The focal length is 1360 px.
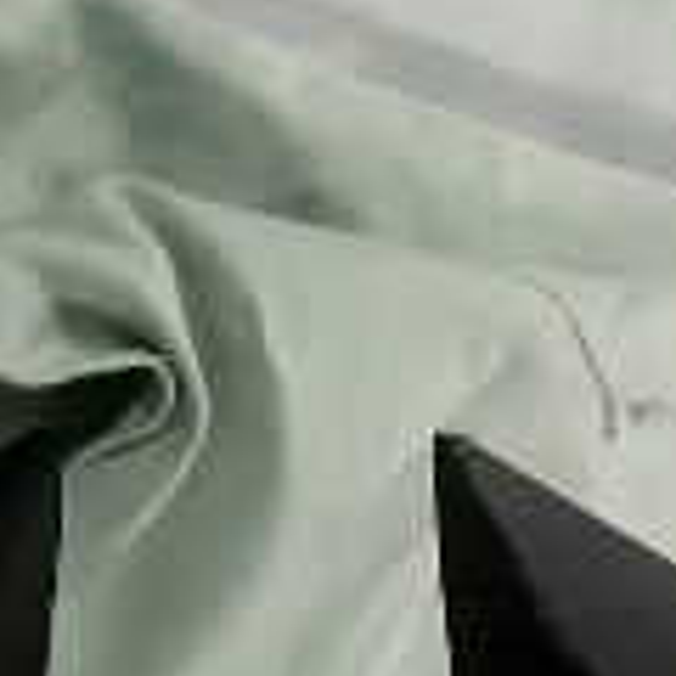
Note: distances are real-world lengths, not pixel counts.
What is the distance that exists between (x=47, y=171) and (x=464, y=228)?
4.57 inches

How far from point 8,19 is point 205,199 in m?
0.055

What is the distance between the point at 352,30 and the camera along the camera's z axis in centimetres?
26.0

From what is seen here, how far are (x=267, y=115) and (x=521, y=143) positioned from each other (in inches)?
3.39

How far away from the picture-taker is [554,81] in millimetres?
319

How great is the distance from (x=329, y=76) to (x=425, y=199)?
0.043 metres

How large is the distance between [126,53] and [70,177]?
22mm

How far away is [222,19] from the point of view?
0.233 m

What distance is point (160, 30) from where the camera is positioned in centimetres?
22.2

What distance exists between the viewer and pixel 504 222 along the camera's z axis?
1.028 ft

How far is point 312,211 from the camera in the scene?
26.3cm

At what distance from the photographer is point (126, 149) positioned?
225 mm

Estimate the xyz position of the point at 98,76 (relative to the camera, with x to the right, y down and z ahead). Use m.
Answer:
(-0.039, -0.042, 0.215)

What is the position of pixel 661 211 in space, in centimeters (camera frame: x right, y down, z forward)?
(8.7, -3.4, 36.8)

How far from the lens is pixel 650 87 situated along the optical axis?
35.5cm

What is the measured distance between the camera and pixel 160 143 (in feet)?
0.754

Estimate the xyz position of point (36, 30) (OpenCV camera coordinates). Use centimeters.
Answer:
(-4.6, -4.7, 20.3)

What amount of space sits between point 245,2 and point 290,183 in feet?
0.120
